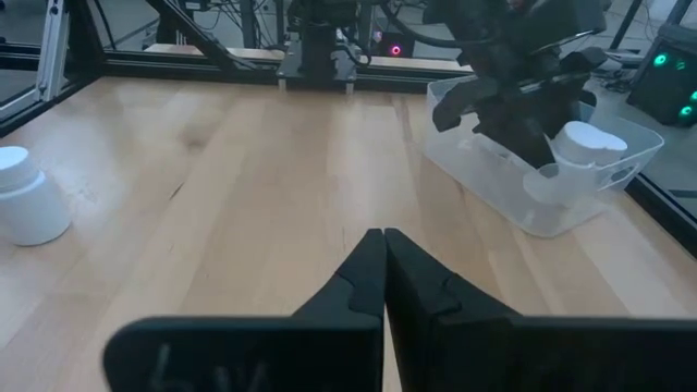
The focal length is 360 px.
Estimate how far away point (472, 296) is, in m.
0.068
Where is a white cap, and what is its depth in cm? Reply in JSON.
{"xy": [17, 168], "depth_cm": 25.3}
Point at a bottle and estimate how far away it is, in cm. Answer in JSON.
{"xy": [35, 217], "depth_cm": 27.3}
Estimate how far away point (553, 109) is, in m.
0.315
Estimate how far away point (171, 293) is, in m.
0.256
